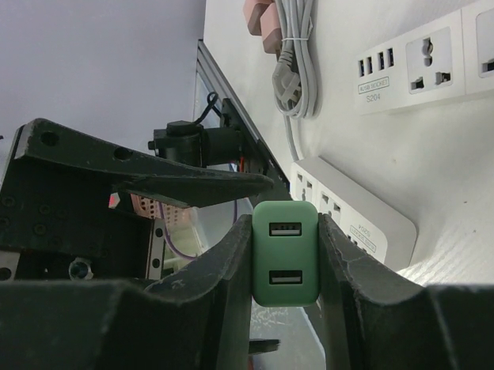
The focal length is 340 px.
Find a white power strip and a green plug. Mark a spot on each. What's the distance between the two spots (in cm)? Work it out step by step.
White power strip: pixel (376, 227), depth ~ 27.3 cm
Green plug: pixel (285, 251), depth ~ 12.8 cm
Difference in the image plane ~ 7.2 cm
Depth difference = 27.3 - 12.8 = 14.5 cm
Total distance = sqrt(difference in the image plane**2 + depth difference**2) = sqrt(7.2**2 + 14.5**2) = 16.2 cm
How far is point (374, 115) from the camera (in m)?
0.304
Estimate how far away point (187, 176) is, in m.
0.184
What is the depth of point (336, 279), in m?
0.080
